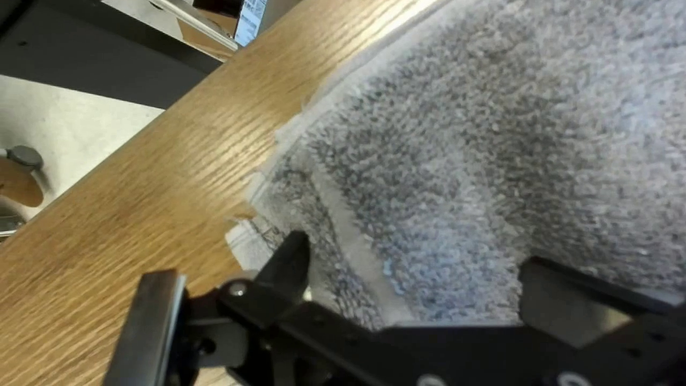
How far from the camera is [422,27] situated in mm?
140

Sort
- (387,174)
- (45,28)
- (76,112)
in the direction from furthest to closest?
(76,112) > (45,28) > (387,174)

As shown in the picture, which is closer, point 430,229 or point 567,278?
point 567,278

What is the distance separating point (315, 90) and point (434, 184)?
0.06m

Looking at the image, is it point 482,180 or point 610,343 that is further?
point 482,180

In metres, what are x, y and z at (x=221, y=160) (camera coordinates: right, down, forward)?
(-0.051, -0.014, 0.166)

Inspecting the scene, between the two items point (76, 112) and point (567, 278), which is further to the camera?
point (76, 112)

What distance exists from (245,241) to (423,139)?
0.08 metres

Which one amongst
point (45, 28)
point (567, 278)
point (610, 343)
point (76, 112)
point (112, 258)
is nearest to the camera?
point (610, 343)

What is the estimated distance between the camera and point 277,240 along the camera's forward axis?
16.1 cm

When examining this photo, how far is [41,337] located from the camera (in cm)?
19.3

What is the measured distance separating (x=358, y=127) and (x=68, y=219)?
14.4cm

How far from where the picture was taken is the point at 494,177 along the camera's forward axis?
0.14m

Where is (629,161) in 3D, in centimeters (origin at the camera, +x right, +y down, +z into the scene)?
(9.6, -1.1, 13.1)

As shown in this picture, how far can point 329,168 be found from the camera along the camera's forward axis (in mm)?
149

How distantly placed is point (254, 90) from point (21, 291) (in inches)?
6.12

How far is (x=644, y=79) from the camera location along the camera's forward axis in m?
0.13

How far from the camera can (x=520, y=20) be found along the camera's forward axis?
13.6 centimetres

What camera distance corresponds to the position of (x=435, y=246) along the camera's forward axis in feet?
0.49

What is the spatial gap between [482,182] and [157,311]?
0.374 ft

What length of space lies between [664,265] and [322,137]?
0.410 feet

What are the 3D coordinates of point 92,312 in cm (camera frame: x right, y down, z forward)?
(-11.8, 5.6, 18.5)

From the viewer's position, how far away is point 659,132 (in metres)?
0.13
